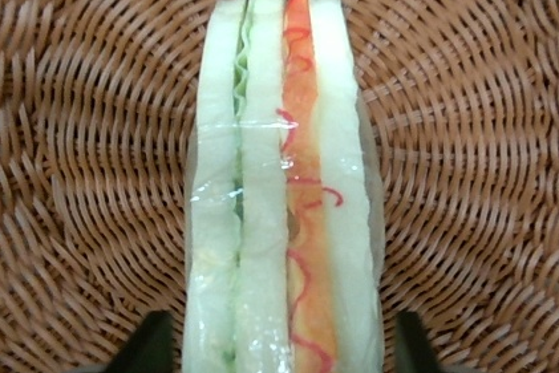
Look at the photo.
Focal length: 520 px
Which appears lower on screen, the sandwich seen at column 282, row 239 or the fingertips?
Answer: the fingertips
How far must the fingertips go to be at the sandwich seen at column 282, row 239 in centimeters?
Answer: 4.5 cm
